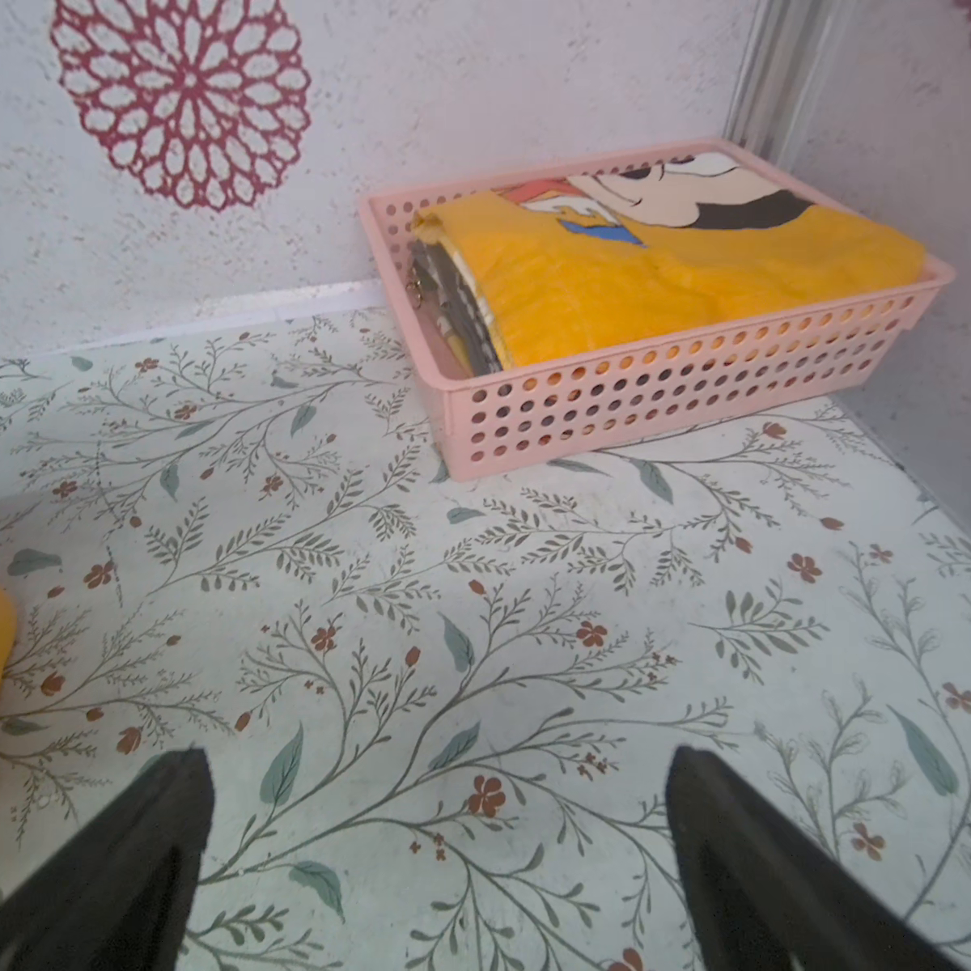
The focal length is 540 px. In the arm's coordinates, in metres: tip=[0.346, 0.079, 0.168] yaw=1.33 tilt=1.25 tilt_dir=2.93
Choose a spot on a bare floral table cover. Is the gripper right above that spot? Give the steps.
Bare floral table cover: at (436, 659)
Going straight down, the gripper lands at: (474, 934)
Gap right in the image ≈ -0.015 m
Gap up in the image ≈ 0.103 m
Image right, in the arm's axes = (cos(yaw), sin(yaw)) = (cos(1.33), sin(1.33)) = (0.238, 0.971)
Image up, in the arm's axes = (-sin(yaw), cos(yaw)) = (-0.971, 0.238)
Move = gap right × image right + gap up × image up = -0.015 × (0.238, 0.971) + 0.103 × (-0.971, 0.238) = (-0.104, 0.010) m
New position = tip + move = (0.346, 0.079) + (-0.104, 0.010) = (0.242, 0.089) m
Length of the move = √((-0.104)² + 0.010²) = 0.104 m
Lined up (within 0.02 m)? 0.104 ≥ 0.02, so no
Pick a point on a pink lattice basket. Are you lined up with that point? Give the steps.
Pink lattice basket: at (511, 419)
Going straight down, the gripper lands at: (474, 934)
Gap right in the image ≈ 0.032 m
Gap up in the image ≈ 0.216 m
Image right, in the arm's axes = (cos(yaw), sin(yaw)) = (cos(1.33), sin(1.33)) = (0.238, 0.971)
Image up, in the arm's axes = (-sin(yaw), cos(yaw)) = (-0.971, 0.238)
Move = gap right × image right + gap up × image up = 0.032 × (0.238, 0.971) + 0.216 × (-0.971, 0.238) = (-0.202, 0.082) m
New position = tip + move = (0.346, 0.079) + (-0.202, 0.082) = (0.144, 0.161) m
Length of the move = √((-0.202)² + 0.082²) = 0.218 m
Lined up (within 0.02 m)? 0.218 ≥ 0.02, so no
